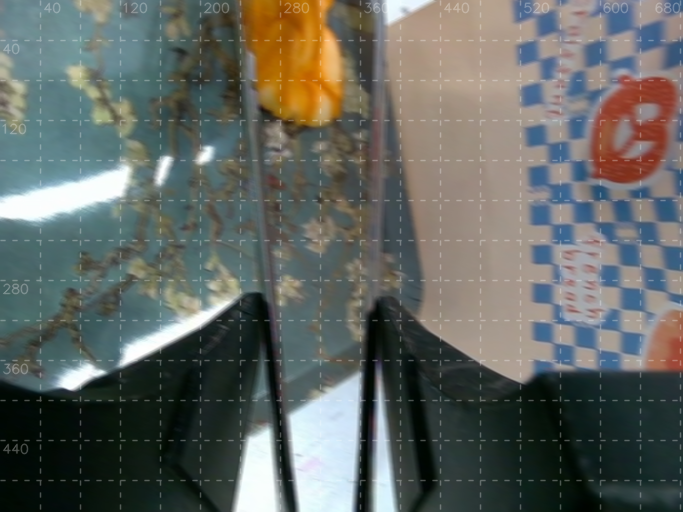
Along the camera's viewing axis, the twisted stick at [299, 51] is 23cm out.
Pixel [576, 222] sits 25cm from the camera.
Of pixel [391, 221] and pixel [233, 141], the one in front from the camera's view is pixel [233, 141].
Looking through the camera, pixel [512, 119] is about 26cm away.
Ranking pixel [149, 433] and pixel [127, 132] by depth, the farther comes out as pixel [127, 132].
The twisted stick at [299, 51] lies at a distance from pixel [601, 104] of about 16cm.
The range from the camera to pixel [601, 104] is 23cm.
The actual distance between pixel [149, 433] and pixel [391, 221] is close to 27cm.
